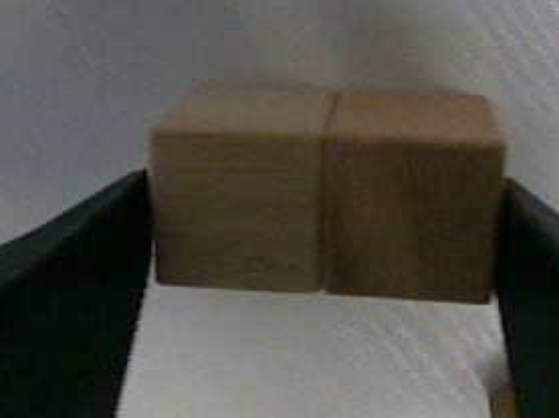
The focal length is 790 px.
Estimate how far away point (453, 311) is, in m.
0.17
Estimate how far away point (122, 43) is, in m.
0.16
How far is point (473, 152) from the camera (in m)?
0.13
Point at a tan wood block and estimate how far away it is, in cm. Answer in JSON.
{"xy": [239, 146], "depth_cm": 13.1}
